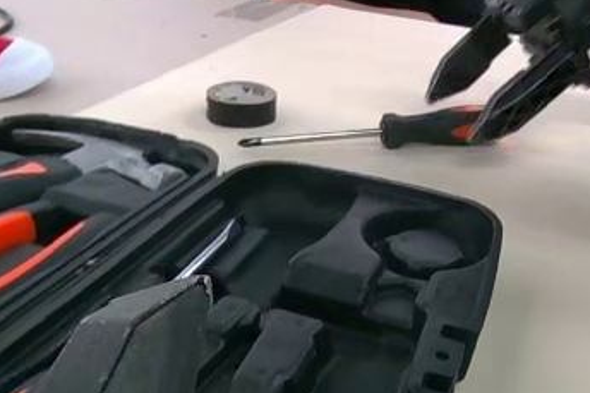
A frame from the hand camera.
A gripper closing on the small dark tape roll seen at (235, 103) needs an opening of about 5 cm.
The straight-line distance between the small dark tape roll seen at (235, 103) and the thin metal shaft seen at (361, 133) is 9 cm.
